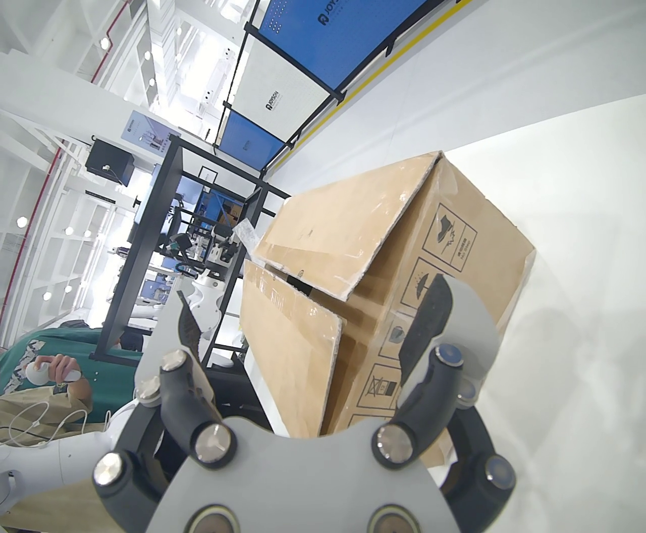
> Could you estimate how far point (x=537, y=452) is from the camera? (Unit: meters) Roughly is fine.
About 0.19 metres
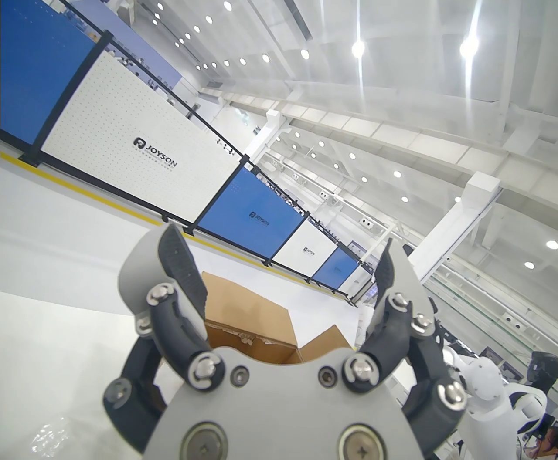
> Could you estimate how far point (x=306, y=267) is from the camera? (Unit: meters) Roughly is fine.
About 4.47 metres
